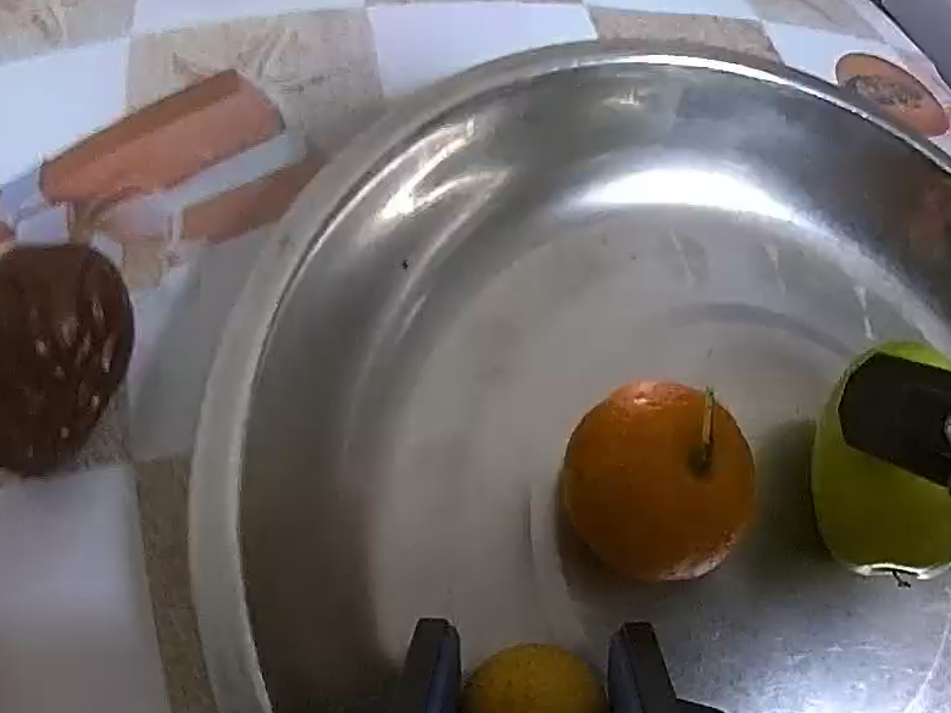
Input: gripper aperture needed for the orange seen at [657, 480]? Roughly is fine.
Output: 4 cm
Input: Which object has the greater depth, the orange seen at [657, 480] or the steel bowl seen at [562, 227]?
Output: the steel bowl
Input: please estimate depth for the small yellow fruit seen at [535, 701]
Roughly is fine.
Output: 11 cm
